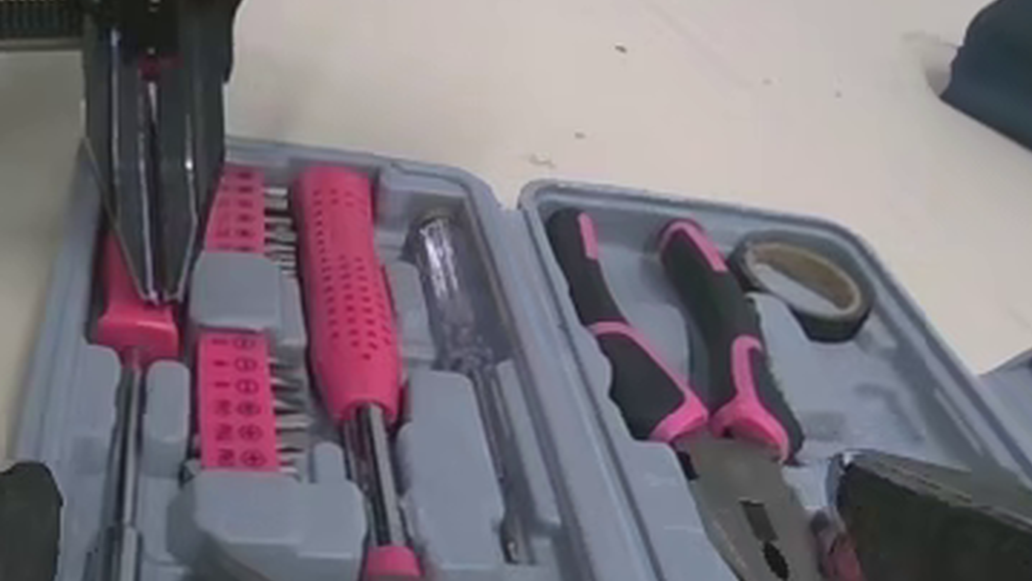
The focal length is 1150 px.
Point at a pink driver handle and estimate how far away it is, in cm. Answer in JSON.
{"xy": [352, 317], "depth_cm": 27.5}
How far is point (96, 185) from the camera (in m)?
0.295
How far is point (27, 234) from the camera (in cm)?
30.4
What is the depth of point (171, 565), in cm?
22.0
